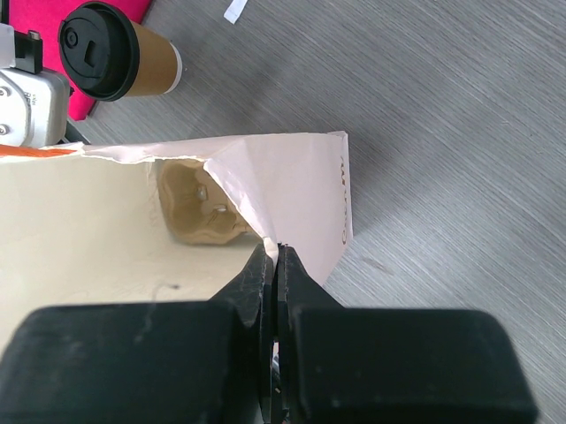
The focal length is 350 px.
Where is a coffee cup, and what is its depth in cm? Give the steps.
Position in the image: (115, 59)
Endpoints: (92, 97), (137, 24)
Size in the image = sqrt((137 - 92)**2 + (97 - 24)**2) = 86 px
Actual size ~ 8.2 cm
Depth = focal length * actual size / size in the image = 350 * 8.2 / 86 = 33.4 cm
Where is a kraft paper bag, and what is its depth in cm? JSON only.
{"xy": [157, 221], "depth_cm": 34.0}
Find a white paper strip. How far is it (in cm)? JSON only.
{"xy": [233, 13], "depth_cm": 36.7}
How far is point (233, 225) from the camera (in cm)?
35.9
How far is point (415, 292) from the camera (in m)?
0.366
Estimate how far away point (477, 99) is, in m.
0.308
